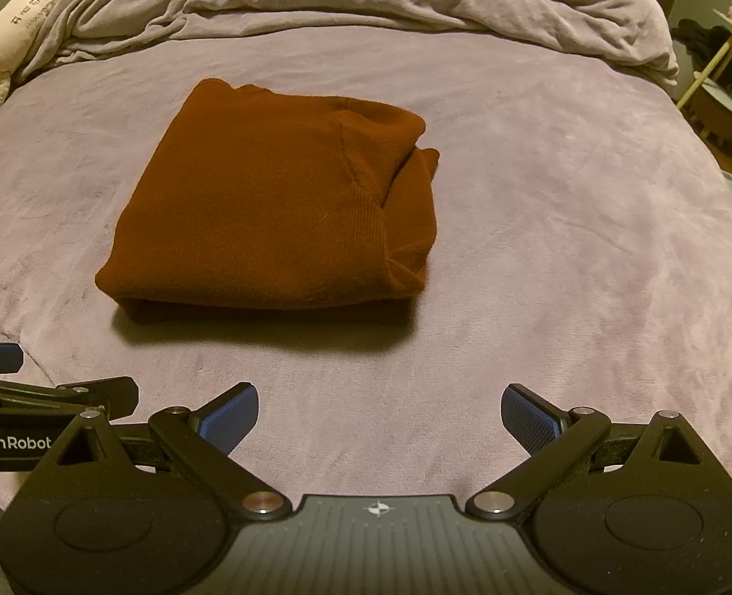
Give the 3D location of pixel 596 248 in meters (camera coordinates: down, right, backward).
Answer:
(-0.041, 0.195, -0.290)

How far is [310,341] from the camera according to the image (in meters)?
0.248

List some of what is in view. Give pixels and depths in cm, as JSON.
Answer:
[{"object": "purple bed cover", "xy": [583, 234], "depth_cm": 29.9}, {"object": "rust-brown garment", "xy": [279, 208], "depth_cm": 24.5}]

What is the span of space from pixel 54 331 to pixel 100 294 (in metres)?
0.054

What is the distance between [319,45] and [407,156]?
13.67 inches

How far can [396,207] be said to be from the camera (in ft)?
0.814

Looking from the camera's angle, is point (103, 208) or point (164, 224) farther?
point (103, 208)

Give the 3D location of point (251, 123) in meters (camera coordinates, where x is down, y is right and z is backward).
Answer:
(-0.149, -0.099, -0.304)

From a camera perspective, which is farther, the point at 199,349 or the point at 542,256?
the point at 542,256

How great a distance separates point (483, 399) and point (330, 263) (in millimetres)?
123

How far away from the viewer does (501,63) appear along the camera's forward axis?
46.8 centimetres

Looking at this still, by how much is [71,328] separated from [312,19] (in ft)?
1.921

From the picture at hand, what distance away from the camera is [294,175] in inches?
10.28

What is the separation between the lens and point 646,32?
462 mm

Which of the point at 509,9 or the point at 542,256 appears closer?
the point at 542,256

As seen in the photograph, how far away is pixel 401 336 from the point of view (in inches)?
9.92

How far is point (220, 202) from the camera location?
9.67 inches

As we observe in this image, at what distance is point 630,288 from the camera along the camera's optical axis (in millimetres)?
266
